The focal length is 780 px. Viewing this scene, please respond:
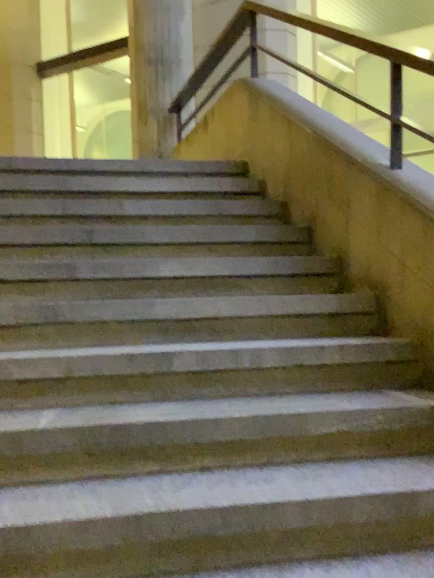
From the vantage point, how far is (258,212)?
3.75 metres

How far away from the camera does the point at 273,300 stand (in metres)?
2.81

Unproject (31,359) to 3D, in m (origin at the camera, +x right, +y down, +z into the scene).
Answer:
(-0.55, 0.21, 2.30)

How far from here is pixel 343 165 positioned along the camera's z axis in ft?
10.3

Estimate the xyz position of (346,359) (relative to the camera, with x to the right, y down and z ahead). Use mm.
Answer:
(429, 232, 2566)

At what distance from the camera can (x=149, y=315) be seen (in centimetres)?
264

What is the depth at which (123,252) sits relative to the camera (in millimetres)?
3109

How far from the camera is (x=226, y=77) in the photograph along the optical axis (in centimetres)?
482

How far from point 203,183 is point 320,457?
7.32 ft

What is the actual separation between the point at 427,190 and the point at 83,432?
1491 millimetres

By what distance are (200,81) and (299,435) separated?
3.42 m

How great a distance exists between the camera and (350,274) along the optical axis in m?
3.04

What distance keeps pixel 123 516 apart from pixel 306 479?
1.46 ft

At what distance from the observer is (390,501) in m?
1.81

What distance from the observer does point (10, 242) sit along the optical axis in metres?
3.07

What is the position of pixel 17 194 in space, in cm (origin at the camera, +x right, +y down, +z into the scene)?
(-93, -44, 362)

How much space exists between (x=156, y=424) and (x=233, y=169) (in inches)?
99.1
